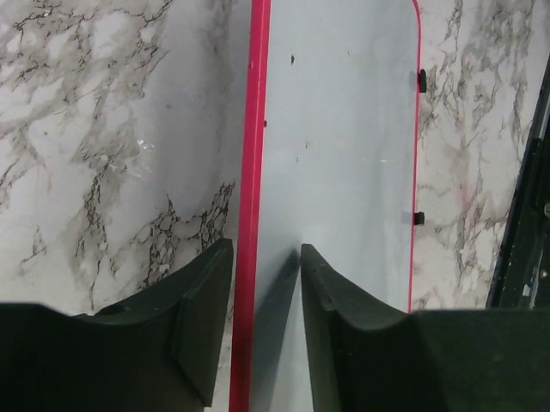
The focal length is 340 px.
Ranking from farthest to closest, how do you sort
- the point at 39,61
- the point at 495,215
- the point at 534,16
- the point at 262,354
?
the point at 534,16, the point at 495,215, the point at 39,61, the point at 262,354

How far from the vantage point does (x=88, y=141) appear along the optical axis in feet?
0.81

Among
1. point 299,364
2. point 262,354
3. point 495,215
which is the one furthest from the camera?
point 495,215

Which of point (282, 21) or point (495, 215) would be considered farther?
point (495, 215)

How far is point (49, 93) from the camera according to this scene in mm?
238

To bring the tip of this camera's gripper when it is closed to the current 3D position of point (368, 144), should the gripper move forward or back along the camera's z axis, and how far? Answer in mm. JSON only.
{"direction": "forward", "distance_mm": 78}

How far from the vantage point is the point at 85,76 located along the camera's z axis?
24.8 centimetres

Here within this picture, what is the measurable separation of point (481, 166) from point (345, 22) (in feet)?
1.15

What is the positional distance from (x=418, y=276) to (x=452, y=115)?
211 millimetres

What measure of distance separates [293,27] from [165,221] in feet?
0.59

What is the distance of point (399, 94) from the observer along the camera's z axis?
290 mm

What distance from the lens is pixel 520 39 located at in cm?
49.9

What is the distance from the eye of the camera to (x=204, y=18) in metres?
0.29

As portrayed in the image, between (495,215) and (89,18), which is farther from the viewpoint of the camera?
(495,215)

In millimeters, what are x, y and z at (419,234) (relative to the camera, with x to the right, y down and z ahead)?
(167, 29, 392)

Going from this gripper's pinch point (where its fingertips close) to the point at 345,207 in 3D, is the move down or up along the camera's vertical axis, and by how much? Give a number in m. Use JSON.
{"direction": "up", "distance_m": 0.020}

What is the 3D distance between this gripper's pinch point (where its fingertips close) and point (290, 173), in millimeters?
37

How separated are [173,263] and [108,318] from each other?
212 millimetres

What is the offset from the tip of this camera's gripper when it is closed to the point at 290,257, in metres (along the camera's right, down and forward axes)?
(0.012, 0.002, -0.002)

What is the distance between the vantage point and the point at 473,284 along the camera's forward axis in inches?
16.97

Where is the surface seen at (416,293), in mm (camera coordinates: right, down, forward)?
(160, 96, 386)

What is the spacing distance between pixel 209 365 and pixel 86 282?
18.0 centimetres

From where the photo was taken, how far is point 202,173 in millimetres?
284

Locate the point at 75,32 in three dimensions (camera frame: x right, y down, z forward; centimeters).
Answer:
(-15.0, -13.2, 24.6)

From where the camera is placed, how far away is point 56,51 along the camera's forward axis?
241 millimetres

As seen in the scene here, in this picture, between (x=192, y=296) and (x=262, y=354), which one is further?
(x=262, y=354)

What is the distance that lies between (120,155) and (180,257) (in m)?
0.09
